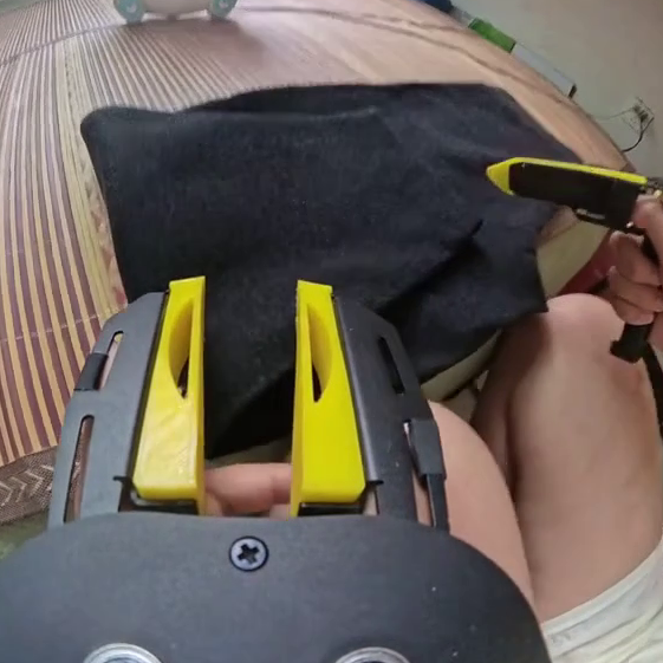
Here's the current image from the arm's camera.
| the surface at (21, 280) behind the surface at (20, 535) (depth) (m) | 0.05 |
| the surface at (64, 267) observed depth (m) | 0.20 |
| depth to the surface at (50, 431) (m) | 0.16 |
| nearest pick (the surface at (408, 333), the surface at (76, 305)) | surface at (76, 305) |
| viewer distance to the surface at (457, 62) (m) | 0.64 |
